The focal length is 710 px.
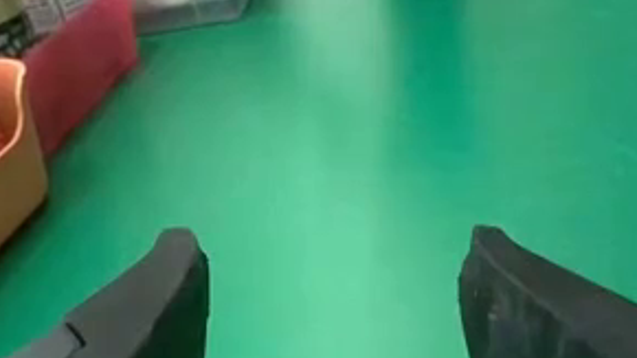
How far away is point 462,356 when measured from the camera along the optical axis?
289 millimetres

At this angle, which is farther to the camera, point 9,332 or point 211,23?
point 211,23

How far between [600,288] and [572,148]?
31.9cm

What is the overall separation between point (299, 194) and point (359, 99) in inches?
3.99

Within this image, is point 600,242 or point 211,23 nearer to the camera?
point 600,242

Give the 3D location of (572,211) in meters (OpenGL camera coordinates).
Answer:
(0.120, -0.015, -0.350)

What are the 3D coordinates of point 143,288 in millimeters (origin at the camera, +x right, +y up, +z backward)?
(-20, -13, -82)

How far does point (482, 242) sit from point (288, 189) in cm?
30.2

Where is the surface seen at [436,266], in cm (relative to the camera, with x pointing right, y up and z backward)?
(5.3, -4.0, -33.2)

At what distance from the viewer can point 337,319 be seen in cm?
31.5

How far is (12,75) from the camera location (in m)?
0.400

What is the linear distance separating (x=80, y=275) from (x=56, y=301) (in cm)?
1.9

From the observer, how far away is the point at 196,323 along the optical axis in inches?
3.67

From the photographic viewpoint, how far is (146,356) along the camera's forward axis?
6.9 cm

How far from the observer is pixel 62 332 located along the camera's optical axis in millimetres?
69

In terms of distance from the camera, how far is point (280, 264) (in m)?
0.350

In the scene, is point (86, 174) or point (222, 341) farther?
point (86, 174)

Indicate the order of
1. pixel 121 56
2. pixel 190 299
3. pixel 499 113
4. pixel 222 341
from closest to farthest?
1. pixel 190 299
2. pixel 222 341
3. pixel 499 113
4. pixel 121 56

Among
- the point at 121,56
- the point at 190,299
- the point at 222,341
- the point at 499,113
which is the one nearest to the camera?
the point at 190,299

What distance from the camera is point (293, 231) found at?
369 millimetres

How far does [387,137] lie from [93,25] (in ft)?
0.864

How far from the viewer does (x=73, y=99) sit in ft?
1.686

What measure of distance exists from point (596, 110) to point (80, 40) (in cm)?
36.0
